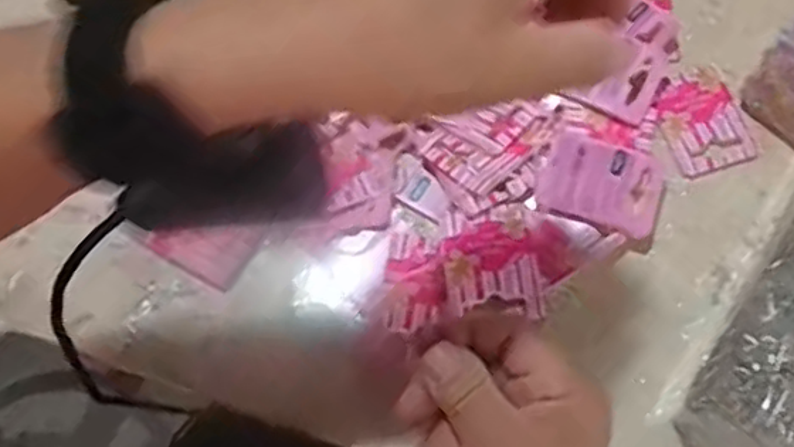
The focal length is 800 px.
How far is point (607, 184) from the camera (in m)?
0.414
